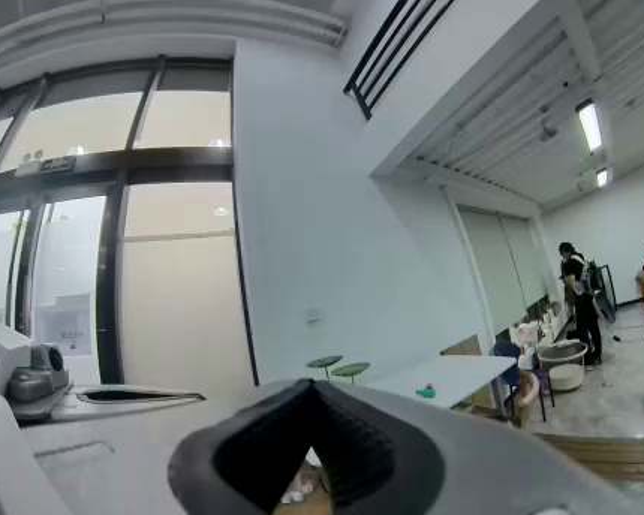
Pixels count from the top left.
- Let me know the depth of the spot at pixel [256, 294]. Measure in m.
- 1.3 metres
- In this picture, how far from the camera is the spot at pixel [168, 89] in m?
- 1.9 metres
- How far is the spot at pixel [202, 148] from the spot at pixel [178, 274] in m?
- 1.1 metres
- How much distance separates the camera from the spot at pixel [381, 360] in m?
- 1.5 metres
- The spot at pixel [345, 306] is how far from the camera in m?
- 1.5 metres
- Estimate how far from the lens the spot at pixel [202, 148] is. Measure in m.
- 1.7 metres
